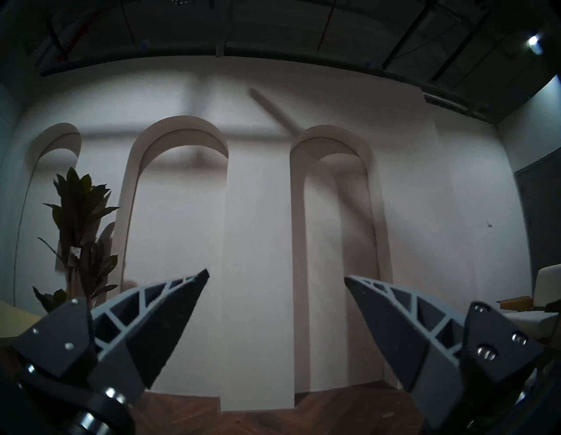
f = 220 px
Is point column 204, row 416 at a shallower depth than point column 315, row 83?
Yes.

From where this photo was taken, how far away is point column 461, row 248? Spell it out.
One hundred seventy-three centimetres.

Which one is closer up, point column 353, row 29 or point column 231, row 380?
Point column 231, row 380.

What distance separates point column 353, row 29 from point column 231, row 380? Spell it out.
Four hundred seventy-nine centimetres.

